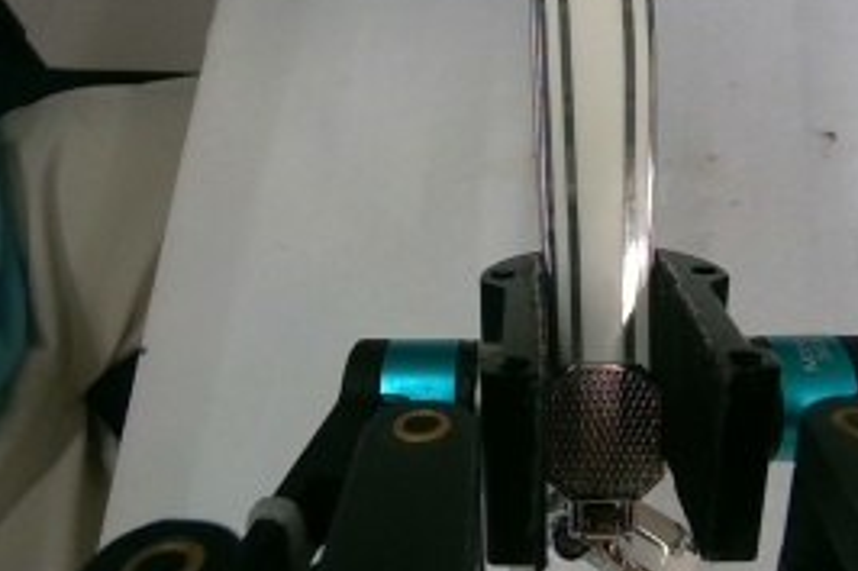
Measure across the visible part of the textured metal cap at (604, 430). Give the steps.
True size ≈ 1.8 cm
Edges: (604, 366), (604, 498)
Size in the image = 498 - 366 = 132 px
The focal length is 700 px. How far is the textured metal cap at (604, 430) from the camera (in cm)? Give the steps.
Distance from the camera = focal length · true size / size in the image = 700 · 1.8 / 132 = 9.5 cm
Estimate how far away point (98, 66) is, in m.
1.007
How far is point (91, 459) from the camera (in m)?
0.392
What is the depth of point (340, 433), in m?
0.076
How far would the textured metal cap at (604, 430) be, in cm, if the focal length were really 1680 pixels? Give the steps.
Distance from the camera = focal length · true size / size in the image = 1680 · 1.8 / 132 = 22.9 cm
